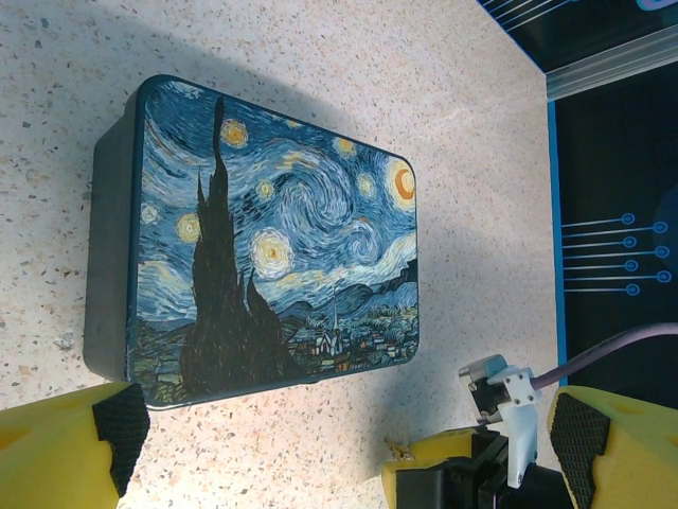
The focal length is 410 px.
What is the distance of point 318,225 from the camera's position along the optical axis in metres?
0.209

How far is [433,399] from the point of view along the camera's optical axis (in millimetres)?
394

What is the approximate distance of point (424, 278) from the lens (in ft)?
1.305

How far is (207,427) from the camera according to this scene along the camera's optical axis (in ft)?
0.778

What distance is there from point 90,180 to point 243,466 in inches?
7.28

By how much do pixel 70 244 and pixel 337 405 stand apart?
0.678 ft

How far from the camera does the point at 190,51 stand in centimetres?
24.8

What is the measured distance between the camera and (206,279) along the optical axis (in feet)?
0.546

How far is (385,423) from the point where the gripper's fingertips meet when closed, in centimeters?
27.4

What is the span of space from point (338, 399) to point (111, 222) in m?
0.208

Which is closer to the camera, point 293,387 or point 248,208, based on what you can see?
point 248,208

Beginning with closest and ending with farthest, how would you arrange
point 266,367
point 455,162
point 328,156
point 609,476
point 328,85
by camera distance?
point 609,476
point 266,367
point 328,156
point 328,85
point 455,162

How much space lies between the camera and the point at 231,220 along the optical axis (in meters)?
0.176

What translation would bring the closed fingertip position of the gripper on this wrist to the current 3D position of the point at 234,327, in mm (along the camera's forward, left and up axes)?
(80, 45, 4)

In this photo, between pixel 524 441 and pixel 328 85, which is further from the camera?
pixel 328 85

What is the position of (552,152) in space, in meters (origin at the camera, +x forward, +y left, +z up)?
(0.709, -0.370, 0.176)

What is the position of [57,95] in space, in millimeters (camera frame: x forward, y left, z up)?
(198, 137, 77)

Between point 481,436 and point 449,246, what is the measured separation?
0.617ft

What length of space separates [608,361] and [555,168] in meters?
0.329

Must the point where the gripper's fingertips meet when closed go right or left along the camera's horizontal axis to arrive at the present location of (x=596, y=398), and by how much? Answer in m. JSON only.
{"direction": "right", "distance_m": 0.049}

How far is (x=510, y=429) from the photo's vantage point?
0.270 meters

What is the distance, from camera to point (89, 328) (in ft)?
0.618

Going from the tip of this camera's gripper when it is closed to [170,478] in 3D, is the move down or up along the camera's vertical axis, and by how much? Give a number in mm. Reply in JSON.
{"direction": "down", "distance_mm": 87}

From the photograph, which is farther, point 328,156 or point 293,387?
point 293,387

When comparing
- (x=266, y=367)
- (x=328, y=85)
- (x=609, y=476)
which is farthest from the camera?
(x=328, y=85)

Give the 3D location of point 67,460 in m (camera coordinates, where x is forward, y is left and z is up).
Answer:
(0.070, 0.046, -0.035)

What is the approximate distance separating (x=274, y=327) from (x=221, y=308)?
28mm
